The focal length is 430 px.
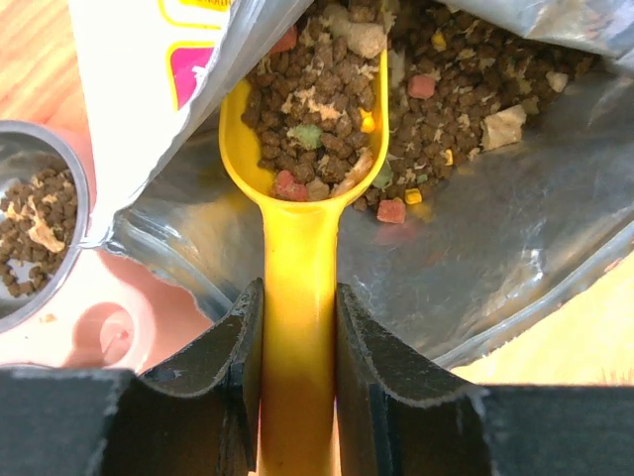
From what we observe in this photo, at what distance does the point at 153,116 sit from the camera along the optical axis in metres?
0.13

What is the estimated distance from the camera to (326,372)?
0.12 meters

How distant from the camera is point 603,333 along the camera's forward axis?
0.25m

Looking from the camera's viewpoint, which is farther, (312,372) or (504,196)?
(504,196)

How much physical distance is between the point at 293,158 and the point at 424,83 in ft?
0.37

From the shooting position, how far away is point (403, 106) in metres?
0.23

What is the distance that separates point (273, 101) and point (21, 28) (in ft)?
1.09

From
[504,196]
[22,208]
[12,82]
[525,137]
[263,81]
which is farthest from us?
[12,82]

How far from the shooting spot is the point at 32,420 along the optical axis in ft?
0.10

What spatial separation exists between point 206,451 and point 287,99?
0.12 m

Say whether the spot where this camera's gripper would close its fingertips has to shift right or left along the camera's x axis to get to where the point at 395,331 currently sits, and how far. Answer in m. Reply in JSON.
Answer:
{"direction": "right", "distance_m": 0.038}

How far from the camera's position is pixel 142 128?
0.13m

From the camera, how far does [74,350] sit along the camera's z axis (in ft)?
0.74

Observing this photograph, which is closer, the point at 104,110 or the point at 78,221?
the point at 104,110

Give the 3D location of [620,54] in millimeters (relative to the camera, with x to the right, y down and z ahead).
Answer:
(92, -56, 131)

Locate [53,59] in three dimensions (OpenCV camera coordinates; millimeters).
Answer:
(-210, -143, 335)

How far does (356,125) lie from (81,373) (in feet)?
0.41

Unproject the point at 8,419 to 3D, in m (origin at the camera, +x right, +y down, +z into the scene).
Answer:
(-0.023, 0.013, 0.031)

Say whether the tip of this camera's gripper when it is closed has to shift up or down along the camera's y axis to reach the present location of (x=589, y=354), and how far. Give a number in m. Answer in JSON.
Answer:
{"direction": "down", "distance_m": 0.048}

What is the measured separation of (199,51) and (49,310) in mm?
173

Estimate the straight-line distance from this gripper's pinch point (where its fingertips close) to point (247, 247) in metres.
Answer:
0.03

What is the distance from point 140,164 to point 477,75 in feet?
0.57

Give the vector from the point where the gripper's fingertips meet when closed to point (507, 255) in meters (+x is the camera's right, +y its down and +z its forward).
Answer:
(0.076, -0.012, 0.013)

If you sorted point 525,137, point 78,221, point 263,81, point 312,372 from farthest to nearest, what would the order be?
point 78,221 > point 525,137 > point 263,81 > point 312,372

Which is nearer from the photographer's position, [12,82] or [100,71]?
[100,71]

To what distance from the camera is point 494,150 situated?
21.8 cm

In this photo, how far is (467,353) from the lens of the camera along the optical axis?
0.15m
